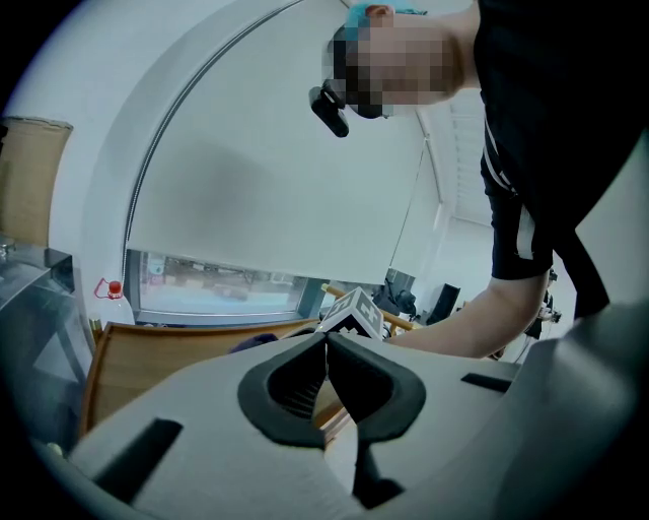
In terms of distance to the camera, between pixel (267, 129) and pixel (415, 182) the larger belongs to pixel (415, 182).
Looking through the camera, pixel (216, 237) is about 0.429 m away.
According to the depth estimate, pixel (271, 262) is 0.591 m from the camera.
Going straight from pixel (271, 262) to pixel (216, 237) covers 0.225 m.
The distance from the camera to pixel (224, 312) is 0.700 m.
